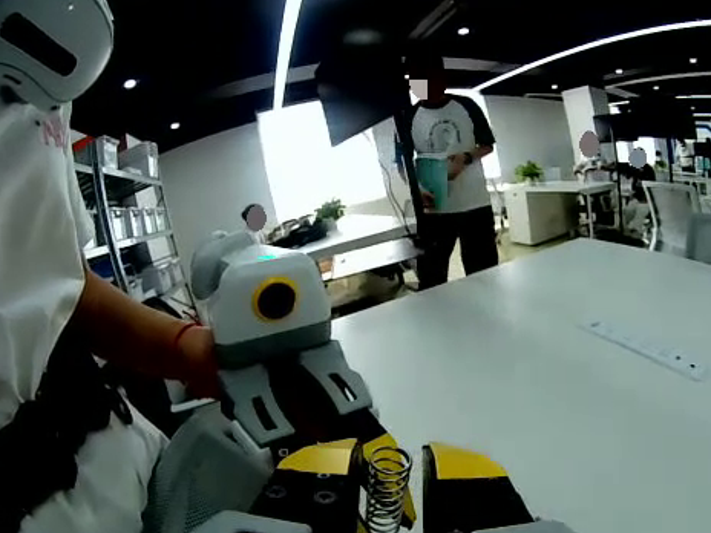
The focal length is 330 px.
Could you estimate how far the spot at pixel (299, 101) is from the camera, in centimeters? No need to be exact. ~405 cm.
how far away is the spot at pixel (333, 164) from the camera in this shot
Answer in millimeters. ~4310 mm.
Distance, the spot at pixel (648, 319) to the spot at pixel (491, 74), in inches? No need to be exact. ~202 in.
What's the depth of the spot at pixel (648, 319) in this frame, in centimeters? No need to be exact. ~45 cm.
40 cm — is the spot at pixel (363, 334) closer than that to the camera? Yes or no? No.
